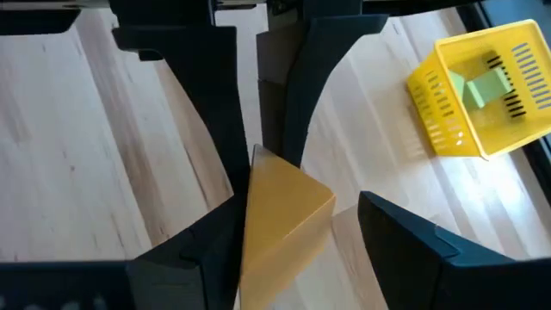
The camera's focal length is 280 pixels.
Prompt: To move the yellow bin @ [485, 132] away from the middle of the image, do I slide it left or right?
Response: right

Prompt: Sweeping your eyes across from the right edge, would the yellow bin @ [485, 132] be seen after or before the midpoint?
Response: before

